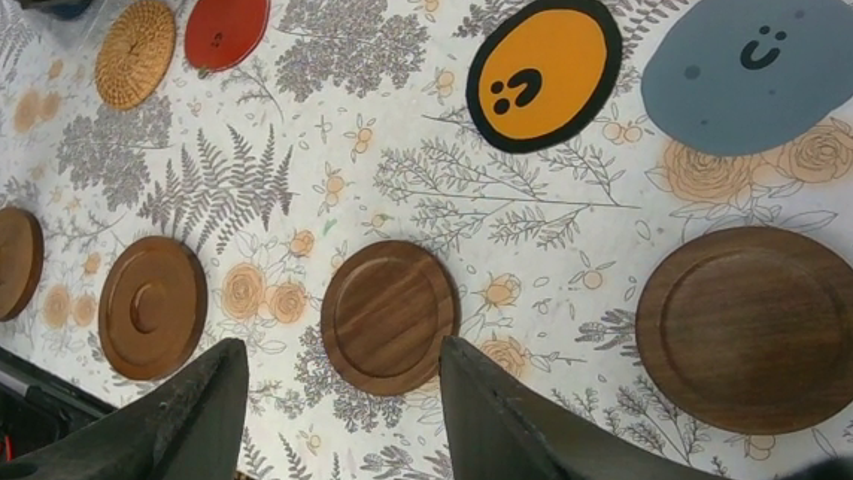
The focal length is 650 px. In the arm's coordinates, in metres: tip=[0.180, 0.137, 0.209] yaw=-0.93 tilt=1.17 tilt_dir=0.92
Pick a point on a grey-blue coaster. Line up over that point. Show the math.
Grey-blue coaster: pixel (759, 63)
Spot straight below the gripper: (578, 378)
Error right in the image ≈ 0.094 m
Error up in the image ≈ 0.141 m
Image right, in the arm's axes = (cos(yaw), sin(yaw)) = (cos(-0.93), sin(-0.93)) = (0.598, -0.802)
Image up, in the arm's axes = (-sin(yaw), cos(yaw)) = (0.802, 0.598)
Move = error right × image right + error up × image up = 0.094 × (0.598, -0.802) + 0.141 × (0.802, 0.598) = (0.169, 0.009) m
New position = tip + move = (0.180, 0.137) + (0.169, 0.009) = (0.349, 0.146) m
Length of the move = √(0.169² + 0.009²) = 0.169 m
Lined up already (within 0.02 m)? 0.169 ≥ 0.02, so no
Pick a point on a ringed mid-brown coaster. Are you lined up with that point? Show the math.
Ringed mid-brown coaster: pixel (755, 322)
Spot straight below the gripper: (578, 378)
Error right in the image ≈ 0.078 m
Error up in the image ≈ 0.021 m
Image right, in the arm's axes = (cos(yaw), sin(yaw)) = (cos(-0.93), sin(-0.93)) = (0.598, -0.802)
Image up, in the arm's axes = (-sin(yaw), cos(yaw)) = (0.802, 0.598)
Move = error right × image right + error up × image up = 0.078 × (0.598, -0.802) + 0.021 × (0.802, 0.598) = (0.063, -0.050) m
New position = tip + move = (0.180, 0.137) + (0.063, -0.050) = (0.243, 0.087) m
Length of the move = √(0.063² + (-0.050)²) = 0.080 m
Lined up (within 0.02 m)? 0.080 ≥ 0.02, so no
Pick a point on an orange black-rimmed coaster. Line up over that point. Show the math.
Orange black-rimmed coaster: pixel (543, 70)
Spot straight below the gripper: (578, 378)
Error right in the image ≈ -0.004 m
Error up in the image ≈ 0.167 m
Image right, in the arm's axes = (cos(yaw), sin(yaw)) = (cos(-0.93), sin(-0.93)) = (0.598, -0.802)
Image up, in the arm's axes = (-sin(yaw), cos(yaw)) = (0.802, 0.598)
Move = error right × image right + error up × image up = -0.004 × (0.598, -0.802) + 0.167 × (0.802, 0.598) = (0.132, 0.103) m
New position = tip + move = (0.180, 0.137) + (0.132, 0.103) = (0.312, 0.240) m
Length of the move = √(0.132² + 0.103²) = 0.167 m
Lined up already (within 0.02 m)? 0.167 ≥ 0.02, so no
